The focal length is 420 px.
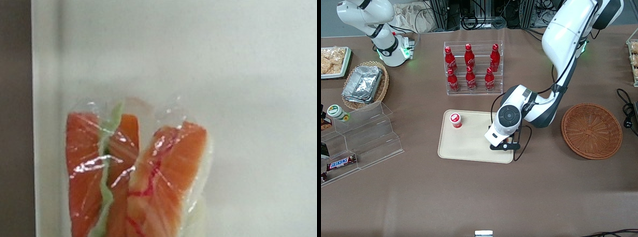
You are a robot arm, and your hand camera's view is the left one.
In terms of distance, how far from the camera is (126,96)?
22.3 cm

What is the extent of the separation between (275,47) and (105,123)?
9.8 cm

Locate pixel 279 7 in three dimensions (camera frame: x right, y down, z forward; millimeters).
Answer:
(60, -56, 203)

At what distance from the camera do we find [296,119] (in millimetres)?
223

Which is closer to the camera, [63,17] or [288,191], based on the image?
[63,17]

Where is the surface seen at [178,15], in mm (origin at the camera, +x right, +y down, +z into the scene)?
(10, -52, 207)

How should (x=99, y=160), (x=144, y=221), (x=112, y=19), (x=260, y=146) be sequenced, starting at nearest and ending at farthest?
(x=144, y=221) < (x=99, y=160) < (x=112, y=19) < (x=260, y=146)

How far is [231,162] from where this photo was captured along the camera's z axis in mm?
234

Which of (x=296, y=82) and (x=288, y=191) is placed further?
(x=288, y=191)

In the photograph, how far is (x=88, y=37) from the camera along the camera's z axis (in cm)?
21.3

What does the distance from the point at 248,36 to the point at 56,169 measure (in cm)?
12.9

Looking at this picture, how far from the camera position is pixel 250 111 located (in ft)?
0.731

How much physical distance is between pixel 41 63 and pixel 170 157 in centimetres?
9.7

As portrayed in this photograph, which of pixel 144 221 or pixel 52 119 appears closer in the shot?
pixel 144 221

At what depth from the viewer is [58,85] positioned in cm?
22.2

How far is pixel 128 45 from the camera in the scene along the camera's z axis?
0.213 metres

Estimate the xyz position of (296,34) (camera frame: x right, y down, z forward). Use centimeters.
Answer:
(7.0, -4.3, 20.7)

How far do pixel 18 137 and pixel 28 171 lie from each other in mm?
22

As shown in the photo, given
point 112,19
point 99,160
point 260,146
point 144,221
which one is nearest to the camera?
point 144,221

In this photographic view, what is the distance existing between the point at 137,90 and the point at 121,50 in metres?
0.023

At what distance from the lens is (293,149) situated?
230 millimetres

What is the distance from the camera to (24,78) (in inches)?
8.88

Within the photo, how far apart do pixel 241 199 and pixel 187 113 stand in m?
0.063
